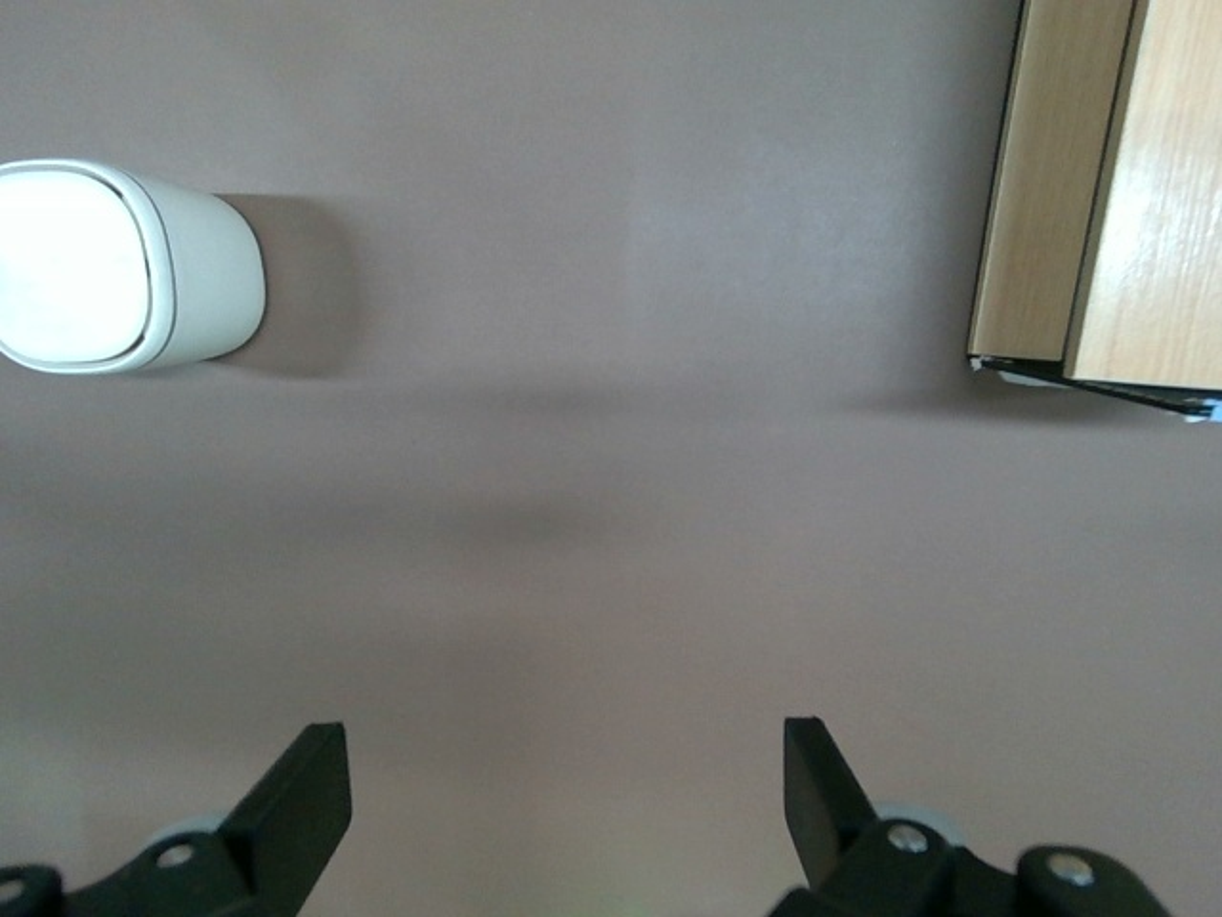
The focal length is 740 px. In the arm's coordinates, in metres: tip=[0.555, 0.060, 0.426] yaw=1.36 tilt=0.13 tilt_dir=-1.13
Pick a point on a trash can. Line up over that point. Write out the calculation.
Trash can: at (128, 272)
Spot straight below the gripper: (667, 414)
Offset right in the picture ≈ -0.318 m
Offset up in the picture ≈ 0.111 m
Picture right, in the arm's axes = (cos(yaw), sin(yaw)) = (cos(1.36), sin(1.36)) = (0.209, 0.978)
Picture up, in the arm's axes = (-sin(yaw), cos(yaw)) = (-0.978, 0.209)
Move = offset right × picture right + offset up × picture up = -0.318 × (0.209, 0.978) + 0.111 × (-0.978, 0.209) = (-0.175, -0.288) m
Goal = tip + move = (0.555, 0.060) + (-0.175, -0.288) = (0.380, -0.228) m
Length of the move = √((-0.175)² + (-0.288)²) = 0.337 m
Lined up to begin with (within 0.02 m)? 0.337 ≥ 0.02, so no
